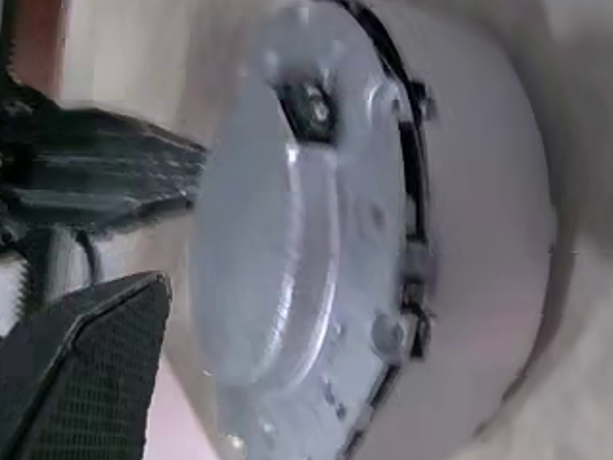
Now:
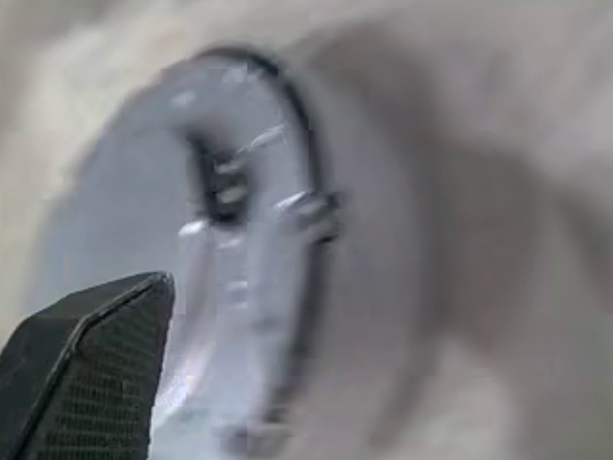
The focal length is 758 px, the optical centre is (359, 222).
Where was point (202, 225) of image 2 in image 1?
[302, 153]
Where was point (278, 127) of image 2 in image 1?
[353, 36]
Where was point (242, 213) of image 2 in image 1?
[335, 131]
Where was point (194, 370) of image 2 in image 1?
[320, 295]
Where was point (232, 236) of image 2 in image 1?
[330, 156]
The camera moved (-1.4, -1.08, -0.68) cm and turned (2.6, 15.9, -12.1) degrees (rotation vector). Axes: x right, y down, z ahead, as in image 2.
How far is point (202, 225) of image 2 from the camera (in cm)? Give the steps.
In image 1: (302, 153)
Lens distortion: small
Corrected for the turn = (302, 153) rotated by (-2.6, -15.9, 12.1) degrees = (96, 150)
Shift in x = 96 - 202 = -106 px
Pixels from centre = 96 - 359 = -263 px
Depth = (focal length * move right - pixels from centre * move ahead) / shift = (758 * (-1.4) - (-263) * (-0.68)) / (-106) = (-1061.2 - 178.84) / (-106) = -1240.04 / (-106) = 11.7 cm
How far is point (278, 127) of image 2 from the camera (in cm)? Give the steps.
In image 1: (353, 36)
Lens distortion: small
Corrected for the turn = (353, 36) rotated by (-2.6, -15.9, 12.1) degrees = (177, 47)
Shift in x = 177 - 278 = -101 px
Pixels from centre = 177 - 359 = -182 px
Depth = (focal length * move right - pixels from centre * move ahead) / shift = (758 * (-1.4) - (-182) * (-0.68)) / (-101) = (-1061.2 - 123.76) / (-101) = -1184.96 / (-101) = 11.7 cm
